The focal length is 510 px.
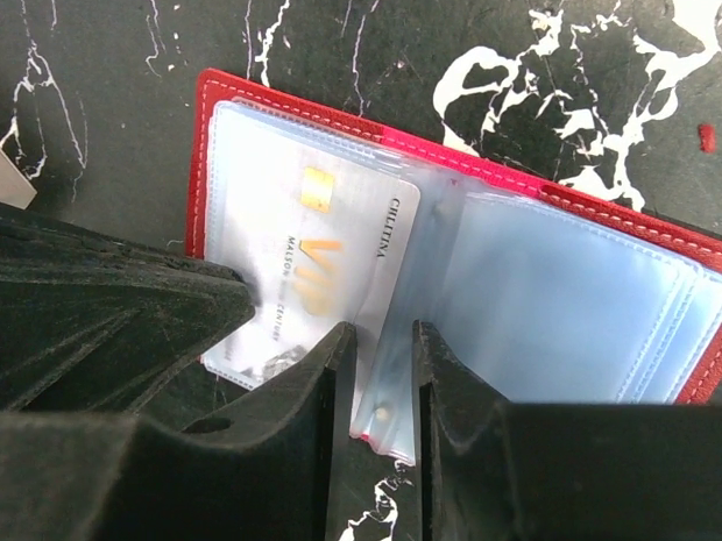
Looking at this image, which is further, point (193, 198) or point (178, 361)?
point (193, 198)

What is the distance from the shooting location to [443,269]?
133 mm

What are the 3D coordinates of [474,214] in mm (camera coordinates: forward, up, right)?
(125, 14, 29)

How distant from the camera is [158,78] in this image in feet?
0.528

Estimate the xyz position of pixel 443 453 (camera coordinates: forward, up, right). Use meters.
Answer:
(0.067, -0.025, 0.011)

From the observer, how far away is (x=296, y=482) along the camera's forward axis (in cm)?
7.4

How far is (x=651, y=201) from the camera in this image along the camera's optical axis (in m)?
0.114

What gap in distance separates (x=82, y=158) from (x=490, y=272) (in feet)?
0.489

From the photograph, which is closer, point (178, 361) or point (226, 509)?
point (226, 509)

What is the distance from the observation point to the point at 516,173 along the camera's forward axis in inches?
4.88

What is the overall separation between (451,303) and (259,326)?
0.210 feet

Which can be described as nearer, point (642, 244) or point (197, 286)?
point (642, 244)

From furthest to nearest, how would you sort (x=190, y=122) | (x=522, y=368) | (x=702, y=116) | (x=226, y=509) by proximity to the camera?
(x=190, y=122)
(x=522, y=368)
(x=702, y=116)
(x=226, y=509)

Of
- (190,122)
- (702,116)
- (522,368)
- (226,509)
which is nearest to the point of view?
(226,509)

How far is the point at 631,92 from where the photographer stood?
108mm

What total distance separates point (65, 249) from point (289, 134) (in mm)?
59

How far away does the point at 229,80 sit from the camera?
0.149m

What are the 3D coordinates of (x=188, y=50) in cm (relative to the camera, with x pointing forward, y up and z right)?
(15.3, 6.5, -5.0)

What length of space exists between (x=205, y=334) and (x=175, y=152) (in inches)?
2.42

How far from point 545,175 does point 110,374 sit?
0.394 ft

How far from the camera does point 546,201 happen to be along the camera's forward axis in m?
0.122

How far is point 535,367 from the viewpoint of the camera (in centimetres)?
13.0

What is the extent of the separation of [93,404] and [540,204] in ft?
0.401
